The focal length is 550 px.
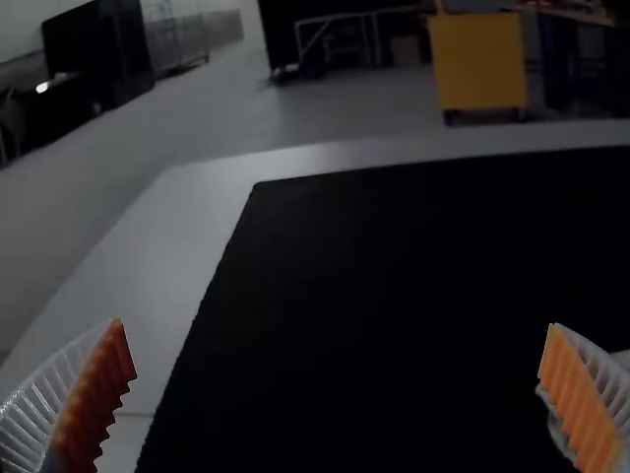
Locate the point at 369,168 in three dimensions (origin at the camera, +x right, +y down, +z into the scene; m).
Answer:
(0.050, -0.130, 0.900)

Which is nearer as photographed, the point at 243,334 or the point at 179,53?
the point at 243,334

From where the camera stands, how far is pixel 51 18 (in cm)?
452.1

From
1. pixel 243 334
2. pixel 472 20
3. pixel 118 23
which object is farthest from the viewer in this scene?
pixel 118 23

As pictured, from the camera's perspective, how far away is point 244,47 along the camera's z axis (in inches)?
262.54

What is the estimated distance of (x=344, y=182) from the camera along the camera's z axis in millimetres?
852

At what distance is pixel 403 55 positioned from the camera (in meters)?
5.55

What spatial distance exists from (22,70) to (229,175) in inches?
194.06

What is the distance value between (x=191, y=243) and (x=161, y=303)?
154 millimetres

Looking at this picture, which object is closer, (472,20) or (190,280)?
(190,280)

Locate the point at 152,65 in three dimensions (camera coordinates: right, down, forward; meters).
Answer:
(-2.205, -2.125, 5.732)

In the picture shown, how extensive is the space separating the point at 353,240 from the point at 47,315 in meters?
0.40

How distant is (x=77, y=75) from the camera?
16.447 feet

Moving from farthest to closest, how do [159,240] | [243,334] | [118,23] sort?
[118,23] → [159,240] → [243,334]

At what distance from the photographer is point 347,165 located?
0.94 meters

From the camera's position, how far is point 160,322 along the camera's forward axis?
54.3cm

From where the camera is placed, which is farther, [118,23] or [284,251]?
[118,23]

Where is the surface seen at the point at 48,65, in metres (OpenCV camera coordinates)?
(-3.129, -1.944, 4.724)

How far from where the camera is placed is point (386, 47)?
5.55 metres

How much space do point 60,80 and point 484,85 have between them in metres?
4.28

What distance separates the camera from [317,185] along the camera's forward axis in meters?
0.86

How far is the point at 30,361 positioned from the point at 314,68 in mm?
5762

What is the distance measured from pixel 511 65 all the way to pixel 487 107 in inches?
14.90
